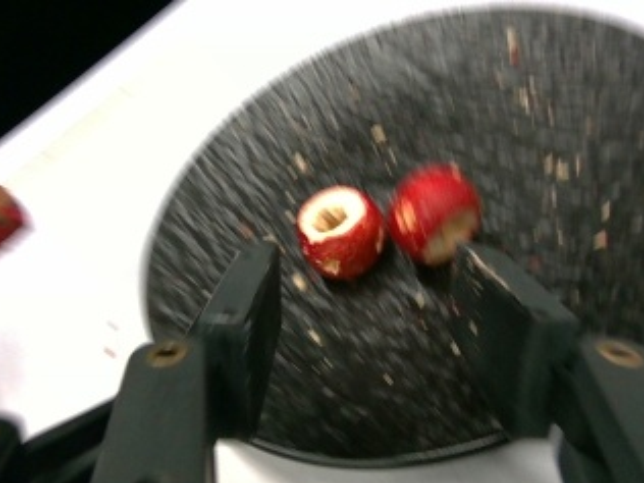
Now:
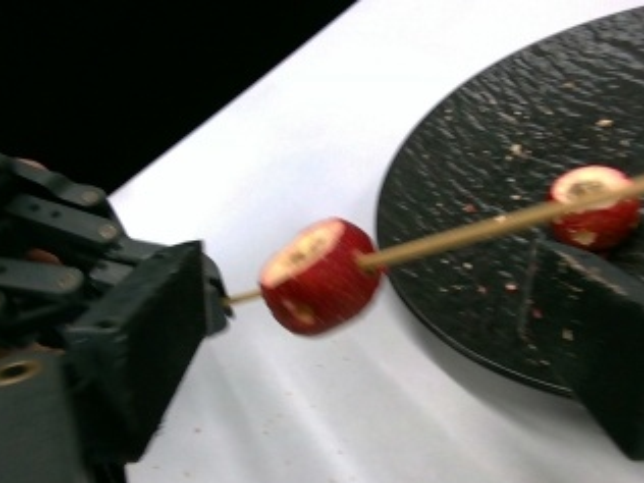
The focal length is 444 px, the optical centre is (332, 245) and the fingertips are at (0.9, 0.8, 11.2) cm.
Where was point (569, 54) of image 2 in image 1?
[359, 60]
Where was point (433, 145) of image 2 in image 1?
[222, 161]
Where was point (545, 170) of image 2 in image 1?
[320, 185]
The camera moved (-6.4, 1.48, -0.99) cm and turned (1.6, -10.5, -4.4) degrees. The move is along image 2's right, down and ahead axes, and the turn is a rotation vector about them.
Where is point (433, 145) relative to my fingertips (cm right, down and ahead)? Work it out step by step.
Match in image 1: (222, 161)
Lens distortion: small
Corrected for the turn = (222, 161) rotated by (-1.6, 10.5, 4.4) degrees = (312, 171)
Disparity in x = 312 - 433 = -121 px
Pixels from centre = 312 - 332 = -20 px
Depth = (focal length × move right - pixels from centre × move ahead) / disparity = (444 × (-6.4) - (-20) × (-0.99)) / (-121) = (-2841.6 - 19.8) / (-121) = -2861.4 / (-121) = 23.6 cm
Right of the camera = (x - centre x) × depth / focal length = (433 - 332) × 23.6 / 444 = 5.4 cm
Down from the camera = (y - centre y) × depth / focal length = (145 - 245) × 23.6 / 444 = -5.3 cm
From the fingertips = (right, down, depth) - fingertips = (5.4, -5.3, 23.6) - (0.9, 0.8, 11.2) = (4.5, -6.1, 12.4) cm
Between the fingers? no
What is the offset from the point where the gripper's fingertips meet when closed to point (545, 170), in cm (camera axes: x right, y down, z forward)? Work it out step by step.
Match in image 1: (320, 185)
Lens distortion: small
Corrected for the turn = (320, 185) rotated by (-1.6, 10.5, 4.4) degrees = (406, 199)
Disparity in x = 406 - 545 = -139 px
Pixels from centre = 406 - 332 = 74 px
Depth = (focal length × move right - pixels from centre × move ahead) / disparity = (444 × (-6.4) - 74 × (-0.99)) / (-139) = (-2841.6 - (-73.26)) / (-139) = -2768.34 / (-139) = 19.9 cm
Right of the camera = (x - centre x) × depth / focal length = (545 - 332) × 19.9 / 444 = 9.5 cm
Down from the camera = (y - centre y) × depth / focal length = (170 - 245) × 19.9 / 444 = -3.4 cm
From the fingertips = (right, down, depth) - fingertips = (9.5, -3.4, 19.9) - (0.9, 0.8, 11.2) = (8.6, -4.2, 8.7) cm
Between the fingers? no
